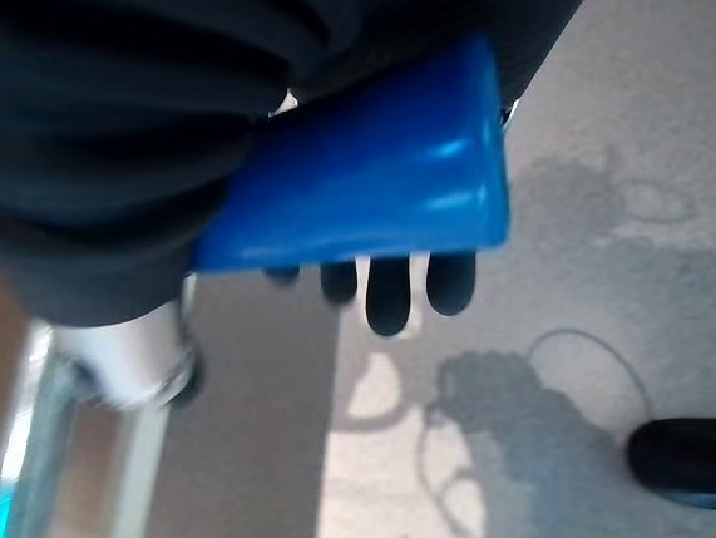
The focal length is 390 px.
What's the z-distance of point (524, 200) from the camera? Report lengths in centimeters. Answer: 49.8 cm
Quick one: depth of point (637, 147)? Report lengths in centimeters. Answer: 46.0 cm
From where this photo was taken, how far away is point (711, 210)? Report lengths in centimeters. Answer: 41.4 cm
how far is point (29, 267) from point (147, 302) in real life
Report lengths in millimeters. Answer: 33 mm
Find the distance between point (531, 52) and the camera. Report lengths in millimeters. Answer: 90 mm
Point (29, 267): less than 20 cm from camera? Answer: yes
